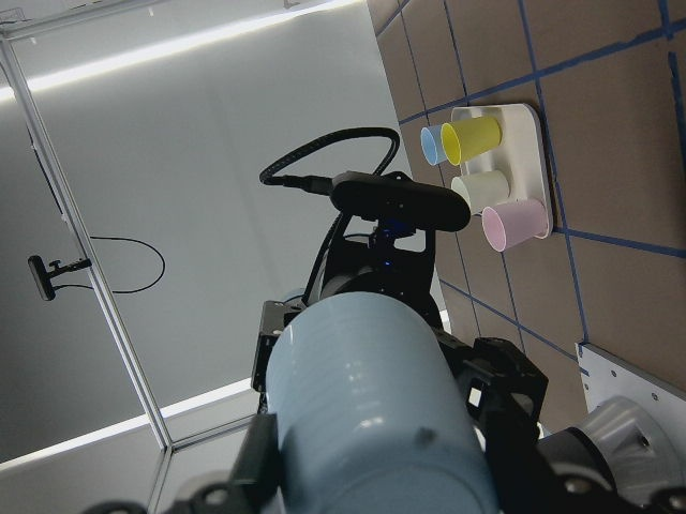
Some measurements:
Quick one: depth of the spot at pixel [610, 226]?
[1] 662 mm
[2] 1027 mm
1
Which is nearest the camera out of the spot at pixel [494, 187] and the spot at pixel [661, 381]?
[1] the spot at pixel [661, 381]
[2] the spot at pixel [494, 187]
1
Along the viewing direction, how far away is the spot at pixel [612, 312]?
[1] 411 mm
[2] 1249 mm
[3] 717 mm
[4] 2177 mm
3
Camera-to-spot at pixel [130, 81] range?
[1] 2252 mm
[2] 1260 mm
1
